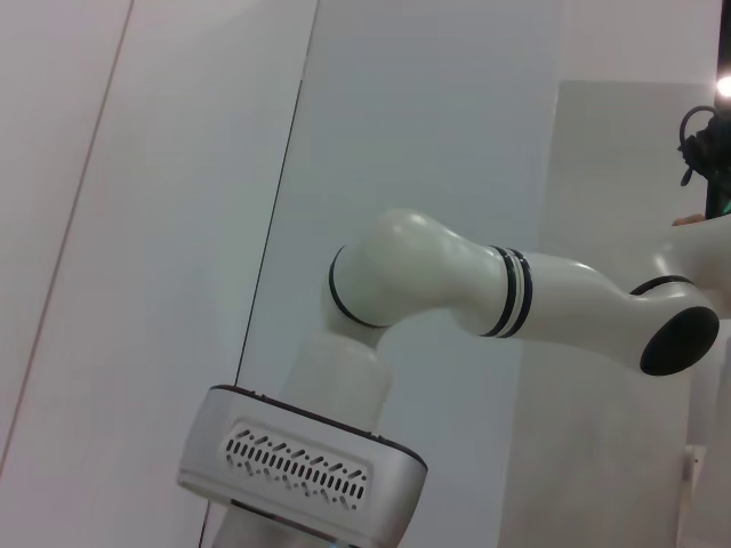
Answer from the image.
camera to the point at (354, 126) distance pls
Give it in centimeters. A rough figure will do. Number only. 104
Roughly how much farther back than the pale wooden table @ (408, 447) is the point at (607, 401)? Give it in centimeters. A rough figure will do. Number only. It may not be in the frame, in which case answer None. None
Where in the image can you see the pale wall? It may not be in the frame, in which case answer None. (137, 228)
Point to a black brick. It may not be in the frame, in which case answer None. None
